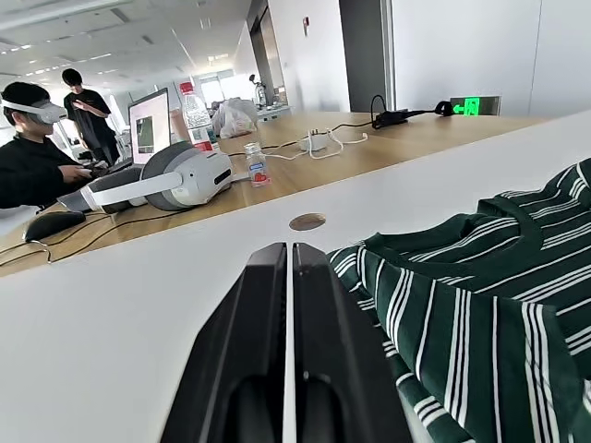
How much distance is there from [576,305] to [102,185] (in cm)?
62.6

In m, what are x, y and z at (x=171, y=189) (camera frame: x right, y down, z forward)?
(-0.211, -0.078, 0.467)

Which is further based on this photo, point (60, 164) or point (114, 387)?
point (60, 164)

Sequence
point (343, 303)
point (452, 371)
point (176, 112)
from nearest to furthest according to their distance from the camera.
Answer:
point (343, 303), point (452, 371), point (176, 112)

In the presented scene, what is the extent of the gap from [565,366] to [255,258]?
167 mm

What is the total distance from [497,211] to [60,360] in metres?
0.420

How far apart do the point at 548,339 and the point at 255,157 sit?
0.485 m

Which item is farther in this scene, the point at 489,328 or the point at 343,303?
the point at 489,328

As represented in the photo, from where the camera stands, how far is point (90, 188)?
502mm

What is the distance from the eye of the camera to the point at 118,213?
1.917ft

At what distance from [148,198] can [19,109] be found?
1.141m

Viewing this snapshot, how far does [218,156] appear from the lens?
52.7cm

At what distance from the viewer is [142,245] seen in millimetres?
409

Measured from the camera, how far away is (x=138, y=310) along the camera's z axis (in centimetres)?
26.9

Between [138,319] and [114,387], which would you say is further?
[138,319]

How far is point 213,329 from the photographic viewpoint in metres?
0.061

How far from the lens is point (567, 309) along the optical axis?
0.561ft

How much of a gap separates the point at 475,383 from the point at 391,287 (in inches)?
2.72

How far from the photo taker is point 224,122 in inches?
56.80

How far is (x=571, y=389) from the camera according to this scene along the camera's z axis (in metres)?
0.130

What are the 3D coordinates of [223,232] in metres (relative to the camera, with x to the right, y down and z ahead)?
(-0.105, -0.006, 0.393)

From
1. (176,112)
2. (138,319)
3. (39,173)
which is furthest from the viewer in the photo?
(39,173)

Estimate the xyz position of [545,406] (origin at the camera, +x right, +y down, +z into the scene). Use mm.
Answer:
(114, 78, 126)
